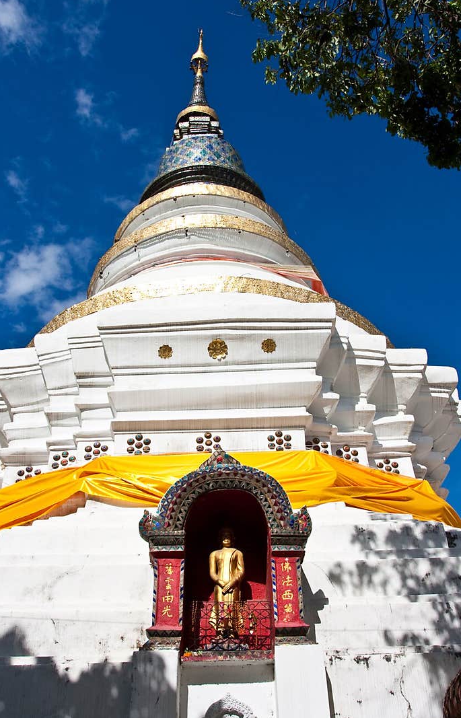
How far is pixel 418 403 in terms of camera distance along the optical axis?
42.4 feet

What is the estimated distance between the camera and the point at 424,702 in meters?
5.87

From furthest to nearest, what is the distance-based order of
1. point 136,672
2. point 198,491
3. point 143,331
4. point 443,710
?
point 143,331, point 198,491, point 136,672, point 443,710

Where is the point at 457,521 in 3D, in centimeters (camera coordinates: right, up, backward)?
(333, -238, -996)

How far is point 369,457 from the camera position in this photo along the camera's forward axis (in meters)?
11.9

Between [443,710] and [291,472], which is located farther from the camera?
[291,472]

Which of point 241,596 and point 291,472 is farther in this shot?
point 291,472

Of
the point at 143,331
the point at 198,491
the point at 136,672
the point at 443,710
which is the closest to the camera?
the point at 443,710

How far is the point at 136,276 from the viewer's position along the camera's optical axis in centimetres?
1588

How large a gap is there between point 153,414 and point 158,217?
9299 millimetres

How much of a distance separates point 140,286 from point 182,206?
589 cm

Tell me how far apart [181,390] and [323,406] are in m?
2.42

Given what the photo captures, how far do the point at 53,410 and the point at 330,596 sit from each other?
20.6ft

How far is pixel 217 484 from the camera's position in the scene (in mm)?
7414

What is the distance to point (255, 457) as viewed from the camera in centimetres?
987

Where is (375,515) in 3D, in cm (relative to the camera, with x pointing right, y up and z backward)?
(187, -202, -876)

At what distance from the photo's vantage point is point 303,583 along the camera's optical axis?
723 centimetres

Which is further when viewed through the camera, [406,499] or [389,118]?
[406,499]

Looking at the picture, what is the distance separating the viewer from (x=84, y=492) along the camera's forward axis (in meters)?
9.42

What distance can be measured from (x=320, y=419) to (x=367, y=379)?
1242mm

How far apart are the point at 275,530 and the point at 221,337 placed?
4.82m

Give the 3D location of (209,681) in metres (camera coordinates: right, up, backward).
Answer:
(-0.19, -2.97, -6.19)

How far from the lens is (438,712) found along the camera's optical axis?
5834mm
